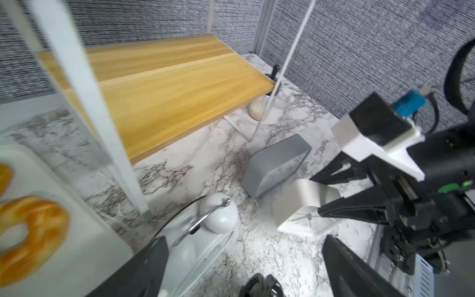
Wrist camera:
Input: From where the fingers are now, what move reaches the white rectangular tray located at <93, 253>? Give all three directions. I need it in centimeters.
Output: left 20.9 / down 13.4 / forward 8.4
